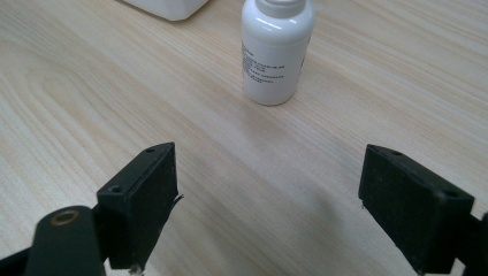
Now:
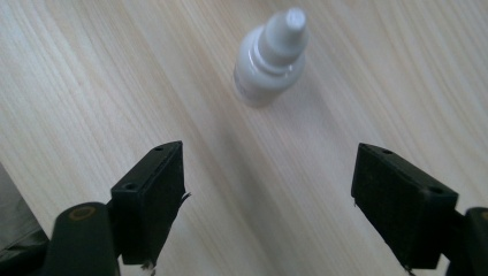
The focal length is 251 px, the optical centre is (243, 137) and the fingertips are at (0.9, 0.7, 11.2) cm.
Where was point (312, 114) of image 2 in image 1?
[341, 92]
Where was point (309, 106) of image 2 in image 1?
[333, 87]
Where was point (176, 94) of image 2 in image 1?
[189, 121]
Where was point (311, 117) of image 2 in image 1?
[342, 95]
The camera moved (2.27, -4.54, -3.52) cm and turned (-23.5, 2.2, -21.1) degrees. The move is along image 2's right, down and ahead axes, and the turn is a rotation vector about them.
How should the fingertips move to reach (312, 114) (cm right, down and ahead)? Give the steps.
Same point in image 1: (341, 92)
Lens distortion: small
With the camera's turn undone = (341, 92) rotated by (23.5, -2.2, 21.1) degrees = (374, 20)
Parallax in y = 20 - 114 = -94 px
Pixels from centre = 20 - 137 = -117 px
Depth = (focal length * move down - pixels from centre * move ahead) / parallax = (251 * (-4.54) - (-117) * (-3.52)) / (-94) = (-1139.54 - 411.84) / (-94) = -1551.38 / (-94) = 16.5 cm
Right of the camera = (x - centre x) * depth / focal length = (312 - 243) * 16.5 / 251 = 4.5 cm
Down from the camera = (y - centre y) * depth / focal length = (114 - 137) * 16.5 / 251 = -1.5 cm
Offset = (right, down, depth) - fingertips = (4.5, -1.5, 16.5) - (0.9, 0.7, 11.2) = (3.6, -2.2, 5.3) cm
Would closing now pinch that exact spot? no
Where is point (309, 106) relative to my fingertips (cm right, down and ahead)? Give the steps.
Same point in image 1: (333, 87)
Lens distortion: small
With the camera's turn undone = (333, 87) rotated by (23.5, -2.2, 21.1) degrees = (369, 11)
Parallax in y = 11 - 106 = -95 px
Pixels from centre = 11 - 137 = -126 px
Depth = (focal length * move down - pixels from centre * move ahead) / parallax = (251 * (-4.54) - (-126) * (-3.52)) / (-95) = (-1139.54 - 443.52) / (-95) = -1583.06 / (-95) = 16.7 cm
Right of the camera = (x - centre x) * depth / focal length = (309 - 243) * 16.7 / 251 = 4.4 cm
Down from the camera = (y - centre y) * depth / focal length = (106 - 137) * 16.7 / 251 = -2.1 cm
Offset = (right, down, depth) - fingertips = (4.4, -2.1, 16.7) - (0.9, 0.7, 11.2) = (3.5, -2.8, 5.5) cm
Would closing now pinch that exact spot? no
